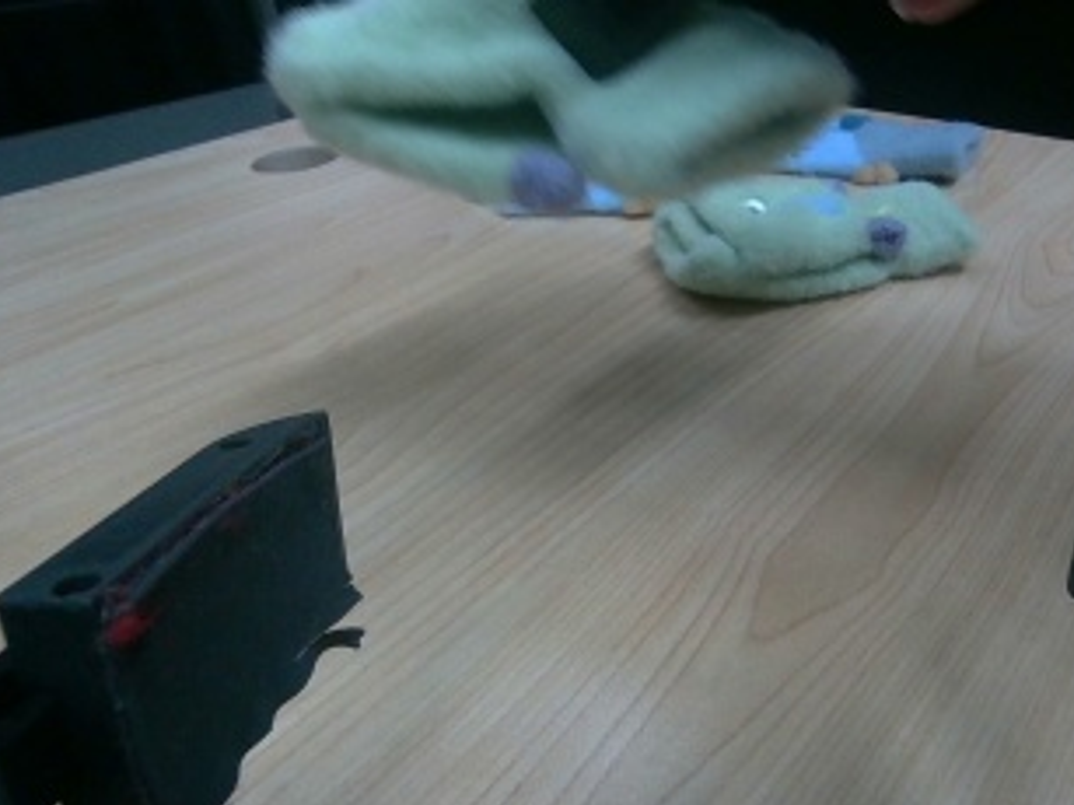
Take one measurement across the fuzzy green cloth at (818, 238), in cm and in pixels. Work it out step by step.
Actual size ≈ 12.1 cm
Edge pixels: (655, 238), (977, 238)
Size in the image = 977 - 655 = 322 px
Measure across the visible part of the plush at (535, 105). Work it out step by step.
Actual size ≈ 11.7 cm
Edge pixels: (288, 105), (841, 105)
Size in the image = 841 - 288 = 553 px
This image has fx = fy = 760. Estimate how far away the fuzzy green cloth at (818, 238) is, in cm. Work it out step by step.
Distance from the camera = focal length * actual size / size in the image = 760 * 12.1 / 322 = 28.6 cm
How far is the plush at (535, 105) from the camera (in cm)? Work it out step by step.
Distance from the camera = focal length * actual size / size in the image = 760 * 11.7 / 553 = 16.1 cm
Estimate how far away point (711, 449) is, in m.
0.207
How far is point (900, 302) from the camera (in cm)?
26.9
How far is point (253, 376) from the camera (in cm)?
24.6
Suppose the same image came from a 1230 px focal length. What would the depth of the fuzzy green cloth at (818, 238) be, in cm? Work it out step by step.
Distance from the camera = focal length * actual size / size in the image = 1230 * 12.1 / 322 = 46.2 cm
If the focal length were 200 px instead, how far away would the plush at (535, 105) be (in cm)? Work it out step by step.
Distance from the camera = focal length * actual size / size in the image = 200 * 11.7 / 553 = 4.2 cm
